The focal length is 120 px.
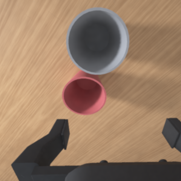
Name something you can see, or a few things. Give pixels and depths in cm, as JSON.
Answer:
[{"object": "cup", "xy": [84, 94], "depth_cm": 29.8}]

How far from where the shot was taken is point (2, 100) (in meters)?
0.34

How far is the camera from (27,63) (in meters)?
0.29

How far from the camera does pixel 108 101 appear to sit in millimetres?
332

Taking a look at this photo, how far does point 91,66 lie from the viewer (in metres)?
0.20

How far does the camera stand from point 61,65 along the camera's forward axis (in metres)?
0.29

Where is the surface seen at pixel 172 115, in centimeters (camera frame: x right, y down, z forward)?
(24.1, 7.4, 34.7)

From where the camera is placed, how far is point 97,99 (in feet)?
0.87

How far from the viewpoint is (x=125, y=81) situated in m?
0.30

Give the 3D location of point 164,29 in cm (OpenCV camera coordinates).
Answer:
(15.5, -12.6, 24.7)

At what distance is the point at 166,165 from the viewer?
0.198 feet

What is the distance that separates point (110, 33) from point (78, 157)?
42.0 centimetres

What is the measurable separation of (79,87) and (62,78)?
0.155 feet
